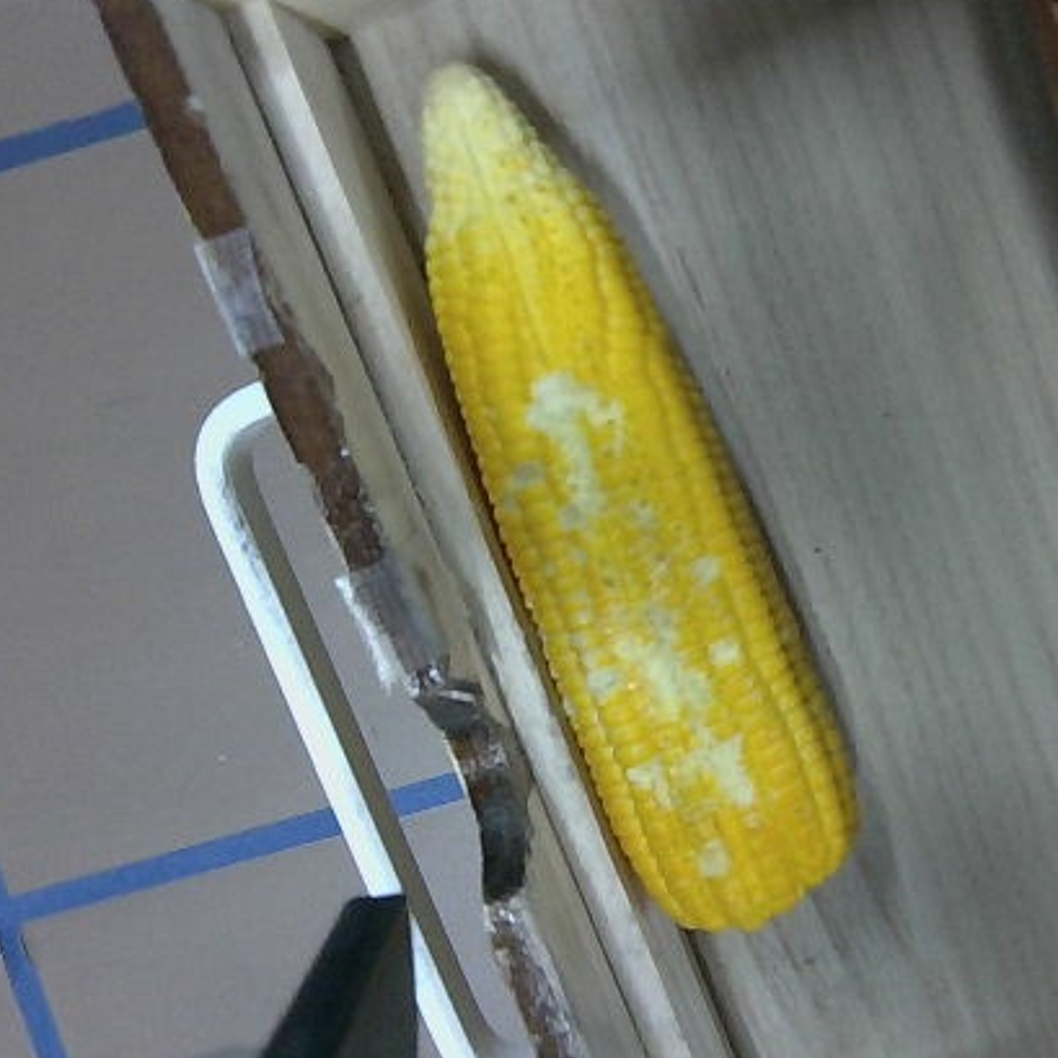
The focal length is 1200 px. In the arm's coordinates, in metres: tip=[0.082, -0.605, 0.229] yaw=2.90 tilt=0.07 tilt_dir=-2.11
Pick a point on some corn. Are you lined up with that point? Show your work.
Corn: at (697, 704)
Where the gripper would land: (737, 765)
Offset right in the picture ≈ -0.007 m
Offset up in the picture ≈ 0.013 m
Picture right, in the arm's axes = (cos(yaw), sin(yaw)) = (cos(2.90), sin(2.90)) = (-0.971, 0.239)
Picture up, in the arm's axes = (-sin(yaw), cos(yaw)) = (-0.239, -0.971)
Move = offset right · picture right + offset up · picture up = -0.007 · (-0.971, 0.239) + 0.013 · (-0.239, -0.971) = (0.004, -0.014) m
Target = tip + move = (0.082, -0.605) + (0.004, -0.014) = (0.086, -0.619) m
Length of the move = √(0.004² + (-0.014)²) = 0.015 m
Lined up (within 0.02 m)? 0.015 < 0.02, so yes
